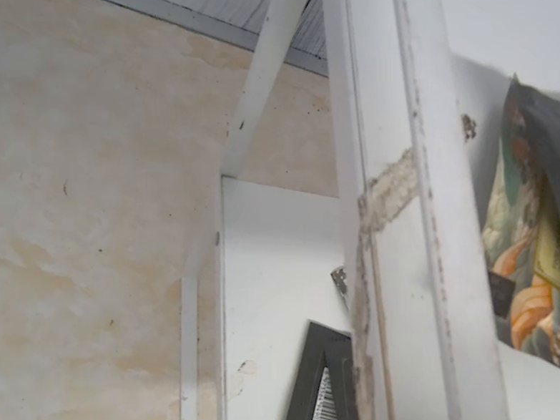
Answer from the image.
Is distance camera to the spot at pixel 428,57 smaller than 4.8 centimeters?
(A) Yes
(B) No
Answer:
B
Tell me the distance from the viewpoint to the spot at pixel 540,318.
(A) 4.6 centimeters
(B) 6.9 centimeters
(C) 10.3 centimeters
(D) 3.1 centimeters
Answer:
C
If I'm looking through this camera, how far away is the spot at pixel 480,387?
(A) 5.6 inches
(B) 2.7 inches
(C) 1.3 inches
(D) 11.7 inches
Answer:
B
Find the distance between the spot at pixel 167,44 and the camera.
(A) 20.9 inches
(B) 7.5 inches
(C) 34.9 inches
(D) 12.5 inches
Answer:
A
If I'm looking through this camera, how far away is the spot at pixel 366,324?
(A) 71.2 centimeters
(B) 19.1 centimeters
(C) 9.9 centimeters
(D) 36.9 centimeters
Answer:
C
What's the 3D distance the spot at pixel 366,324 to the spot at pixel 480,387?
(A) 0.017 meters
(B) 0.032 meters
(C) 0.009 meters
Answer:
B
